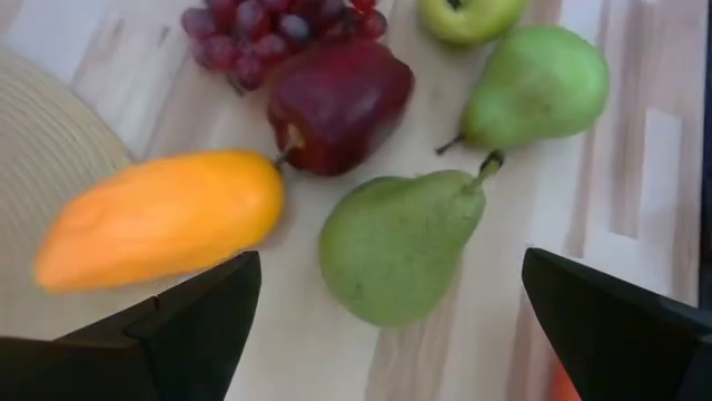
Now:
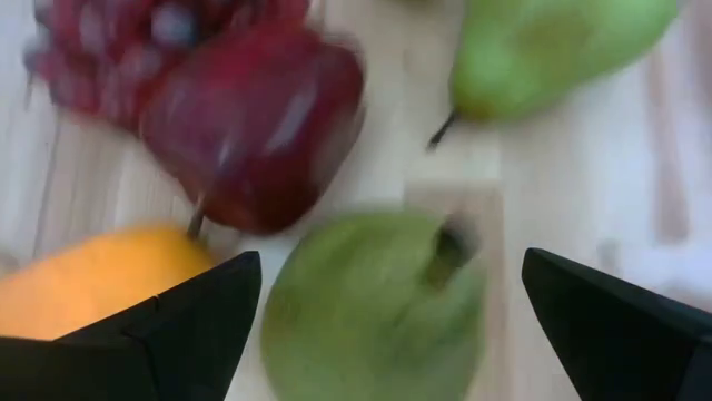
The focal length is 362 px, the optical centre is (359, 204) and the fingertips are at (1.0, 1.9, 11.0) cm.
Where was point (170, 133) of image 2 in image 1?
[291, 94]
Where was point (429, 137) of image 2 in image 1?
[437, 148]
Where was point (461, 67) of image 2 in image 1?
[471, 108]
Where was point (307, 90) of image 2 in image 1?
[381, 93]
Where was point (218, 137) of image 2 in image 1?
[321, 104]
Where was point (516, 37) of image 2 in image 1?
[510, 98]
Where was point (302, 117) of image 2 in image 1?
[372, 105]
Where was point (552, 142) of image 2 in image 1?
[516, 172]
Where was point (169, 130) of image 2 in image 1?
[290, 93]
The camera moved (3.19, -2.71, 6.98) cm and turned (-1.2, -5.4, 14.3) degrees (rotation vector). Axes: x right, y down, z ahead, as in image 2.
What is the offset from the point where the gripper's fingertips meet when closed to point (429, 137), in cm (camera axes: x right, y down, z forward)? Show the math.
In image 1: (437, 148)
Lens distortion: small
Without the rotation = (437, 148) rotated by (1.2, 5.4, -14.3) degrees = (456, 117)
Disparity in x = 456 - 429 = 27 px
Pixels from centre = 456 - 359 = 97 px
Depth = (focal length · move right - pixels from centre · move ahead) / disparity = (362 · 3.19 - 97 · 6.98) / 27 = (1154.78 - 677.06) / 27 = 477.72 / 27 = 17.7 cm
Right of the camera = (x - centre x) · depth / focal length = (429 - 359) · 17.7 / 362 = 3.4 cm
Down from the camera = (y - centre y) · depth / focal length = (137 - 204) · 17.7 / 362 = -3.3 cm
From the fingertips = (right, down, depth) - fingertips = (3.4, -3.3, 17.7) - (1.0, 1.9, 11.0) = (2.4, -5.2, 6.7) cm
Between the fingers? no
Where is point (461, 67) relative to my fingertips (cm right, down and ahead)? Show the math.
In image 1: (471, 108)
Lens distortion: small, but the point shifts too little to triangulate reliably
Estimated depth ≈ 14.9 cm
Right of the camera = (x - centre x) · depth / focal length = (461 - 359) · 14.9 / 362 = 4.2 cm
Down from the camera = (y - centre y) · depth / focal length = (67 - 204) · 14.9 / 362 = -5.6 cm
From the fingertips = (right, down, depth) - fingertips = (4.2, -5.6, 14.9) - (1.0, 1.9, 11.0) = (3.2, -7.5, 3.9) cm
Between the fingers? no
